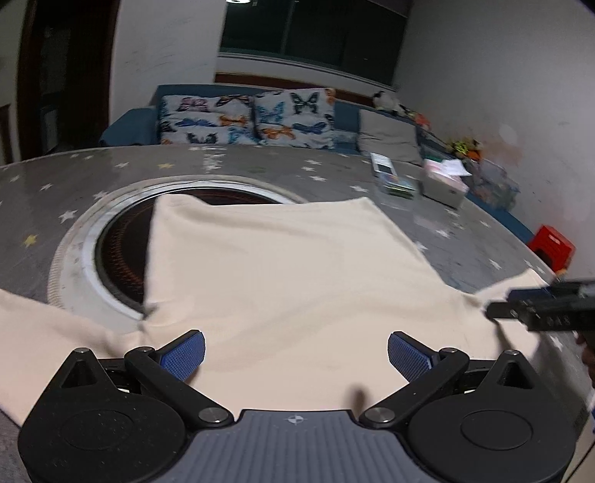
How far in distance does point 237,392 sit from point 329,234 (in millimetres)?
213

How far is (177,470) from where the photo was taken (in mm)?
37

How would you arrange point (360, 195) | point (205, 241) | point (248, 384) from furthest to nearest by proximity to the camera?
point (360, 195)
point (205, 241)
point (248, 384)

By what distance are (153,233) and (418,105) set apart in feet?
10.311

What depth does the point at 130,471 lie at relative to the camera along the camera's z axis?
0.107 feet

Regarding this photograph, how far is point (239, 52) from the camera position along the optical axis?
2.231m

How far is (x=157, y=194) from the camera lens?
342 millimetres

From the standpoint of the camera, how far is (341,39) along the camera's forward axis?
2490 millimetres

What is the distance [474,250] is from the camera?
0.376m

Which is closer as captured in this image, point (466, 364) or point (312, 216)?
point (466, 364)

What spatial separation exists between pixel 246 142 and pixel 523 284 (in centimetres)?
167.7

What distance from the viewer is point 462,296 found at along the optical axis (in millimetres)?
247

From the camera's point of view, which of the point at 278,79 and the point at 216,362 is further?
the point at 278,79

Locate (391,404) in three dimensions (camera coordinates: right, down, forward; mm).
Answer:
(24, 41, 61)

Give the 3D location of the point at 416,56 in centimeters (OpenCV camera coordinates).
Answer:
(131.3, -210.8, 250.9)

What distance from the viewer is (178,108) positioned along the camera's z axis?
1604 mm

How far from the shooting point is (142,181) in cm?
36.4

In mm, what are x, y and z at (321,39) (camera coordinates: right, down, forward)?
(253, -2141, 2444)

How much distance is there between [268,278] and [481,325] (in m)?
0.208

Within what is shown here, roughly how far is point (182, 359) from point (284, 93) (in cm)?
207.1

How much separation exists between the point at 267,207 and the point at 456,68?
2858mm

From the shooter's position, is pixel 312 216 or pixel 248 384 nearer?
pixel 248 384

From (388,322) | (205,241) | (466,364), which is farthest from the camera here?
(205,241)
